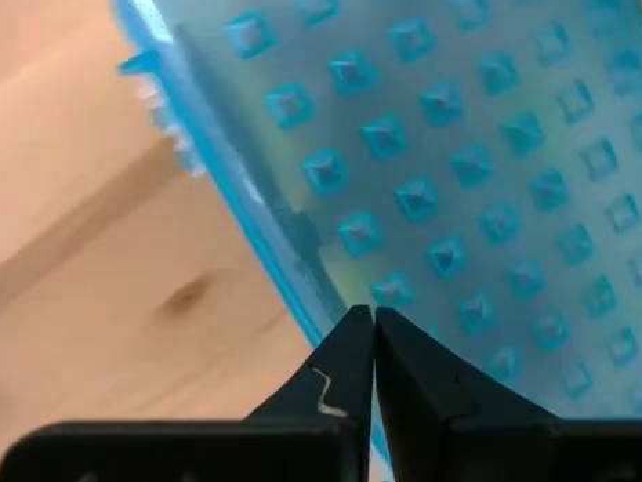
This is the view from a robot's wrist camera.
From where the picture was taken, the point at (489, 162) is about 5.1 inches away.
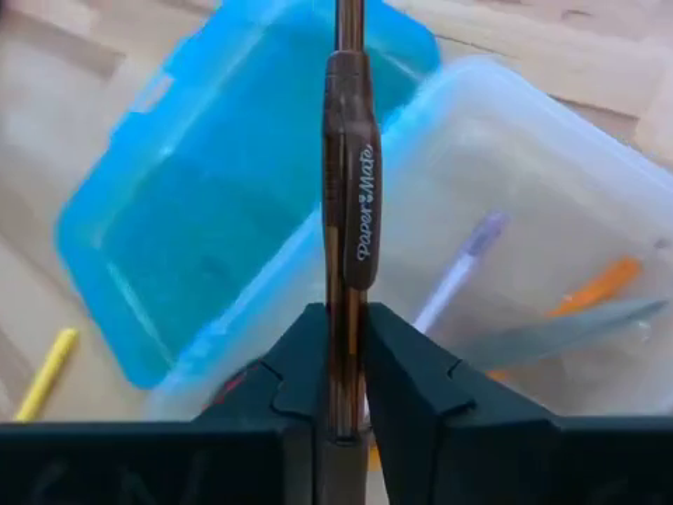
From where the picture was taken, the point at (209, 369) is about 8.5 inches away.
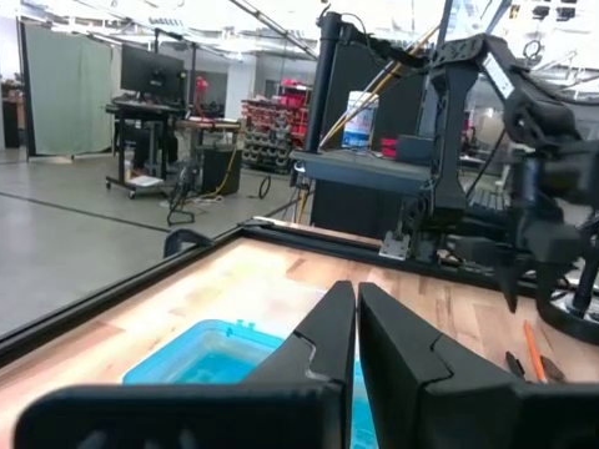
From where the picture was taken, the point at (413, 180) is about 28.8 inches away.
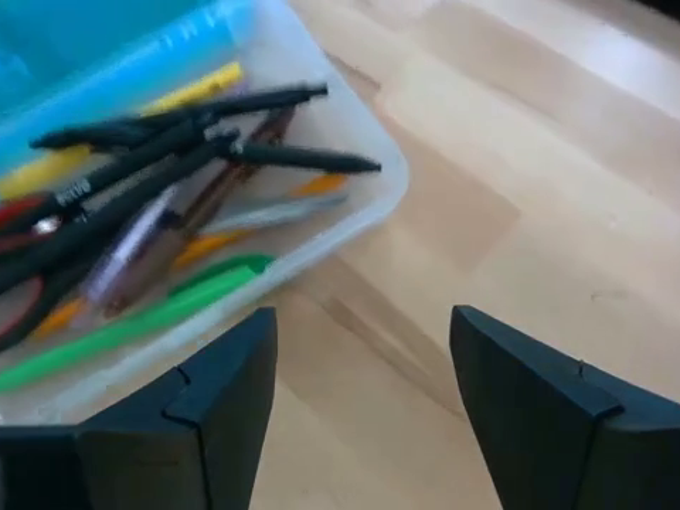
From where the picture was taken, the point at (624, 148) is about 8.8 inches away.
